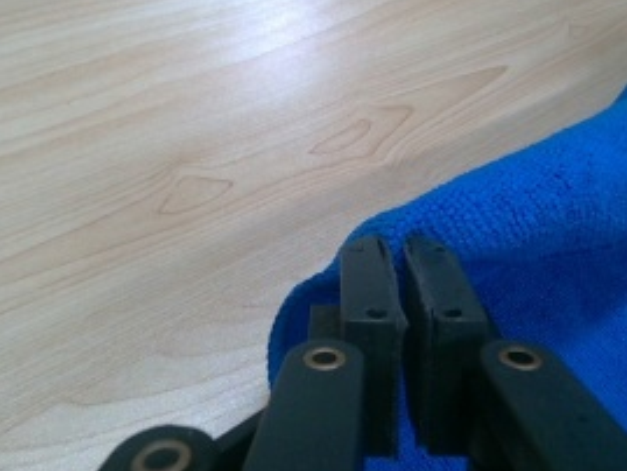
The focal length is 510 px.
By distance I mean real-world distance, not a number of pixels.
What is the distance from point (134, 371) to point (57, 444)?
0.094ft

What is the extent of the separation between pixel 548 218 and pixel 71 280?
0.155 meters

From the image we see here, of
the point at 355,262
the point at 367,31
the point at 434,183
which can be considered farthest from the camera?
the point at 367,31

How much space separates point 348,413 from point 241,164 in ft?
0.549

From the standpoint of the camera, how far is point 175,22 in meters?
0.257

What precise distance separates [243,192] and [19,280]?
0.279 feet

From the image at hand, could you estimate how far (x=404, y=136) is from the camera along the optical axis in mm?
237

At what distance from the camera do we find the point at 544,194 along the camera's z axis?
0.129 m

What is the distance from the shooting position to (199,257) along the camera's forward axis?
7.45 inches

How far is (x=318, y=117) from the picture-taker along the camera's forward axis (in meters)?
0.236

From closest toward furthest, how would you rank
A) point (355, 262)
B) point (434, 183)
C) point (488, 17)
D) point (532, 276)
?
point (355, 262) → point (532, 276) → point (434, 183) → point (488, 17)

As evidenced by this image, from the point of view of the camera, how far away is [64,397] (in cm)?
15.7

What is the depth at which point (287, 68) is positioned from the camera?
0.250 m

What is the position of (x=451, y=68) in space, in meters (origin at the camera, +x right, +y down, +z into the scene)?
(0.074, -0.090, 0.270)

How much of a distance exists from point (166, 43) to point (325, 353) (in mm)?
219

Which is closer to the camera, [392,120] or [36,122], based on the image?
[36,122]

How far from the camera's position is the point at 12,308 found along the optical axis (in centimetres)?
17.0

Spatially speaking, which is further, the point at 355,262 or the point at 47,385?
the point at 47,385

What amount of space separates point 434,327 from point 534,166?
0.261 ft

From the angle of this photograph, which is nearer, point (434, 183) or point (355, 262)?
point (355, 262)

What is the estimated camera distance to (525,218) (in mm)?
127

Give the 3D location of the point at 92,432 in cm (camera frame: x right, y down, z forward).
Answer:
(-6.6, 5.9, 15.3)

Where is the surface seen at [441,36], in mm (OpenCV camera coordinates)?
(73, -113, 284)
